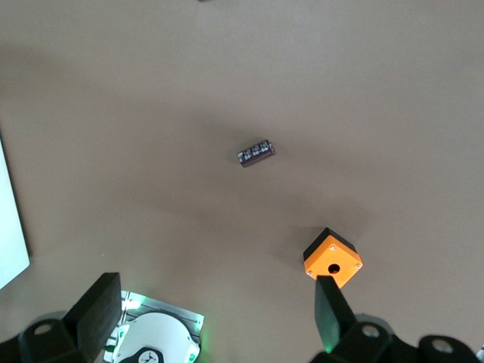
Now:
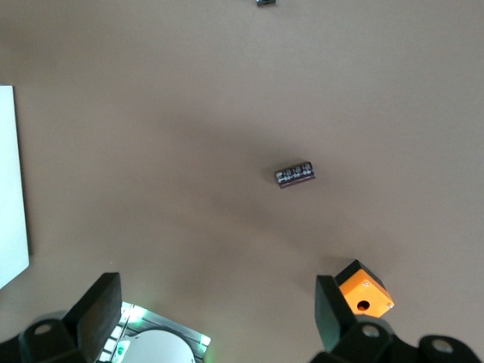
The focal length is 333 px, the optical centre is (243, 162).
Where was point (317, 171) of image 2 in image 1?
[276, 147]
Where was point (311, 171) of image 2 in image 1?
[268, 147]
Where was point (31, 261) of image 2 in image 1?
[31, 260]
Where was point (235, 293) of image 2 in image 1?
[219, 271]
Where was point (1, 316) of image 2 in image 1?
[13, 314]
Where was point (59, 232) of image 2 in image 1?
[52, 232]
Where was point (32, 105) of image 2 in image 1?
[11, 117]
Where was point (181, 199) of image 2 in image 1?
[156, 188]
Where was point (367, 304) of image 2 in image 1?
[338, 267]
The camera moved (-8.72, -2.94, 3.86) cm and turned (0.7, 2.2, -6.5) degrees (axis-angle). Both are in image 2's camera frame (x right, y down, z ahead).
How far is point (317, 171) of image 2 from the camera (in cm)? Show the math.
Match in image 1: (276, 147)
Lens distortion: small
Corrected for the turn = (276, 147) rotated by (-0.7, -2.2, 6.5) degrees = (264, 154)
Parallax in x = 264 - 317 = -53 px
Pixels from centre = 264 - 243 = 21 px
Depth = (focal length · move right - pixels from centre · move ahead) / parallax = (333 · (-8.72) - 21 · 3.86) / (-53) = (-2903.76 - 81.06) / (-53) = -2984.82 / (-53) = 56.3 cm
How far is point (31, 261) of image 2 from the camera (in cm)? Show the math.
Match in image 1: (31, 260)
Lens distortion: small
Corrected for the turn = (31, 260) rotated by (-0.7, -2.2, 6.5) degrees = (1, 241)
Parallax in x = 1 - 31 = -30 px
Pixels from centre = 1 - 243 = -242 px
Depth = (focal length · move right - pixels from centre · move ahead) / parallax = (333 · (-8.72) - (-242) · 3.86) / (-30) = (-2903.76 - (-934.12)) / (-30) = -1969.64 / (-30) = 65.7 cm
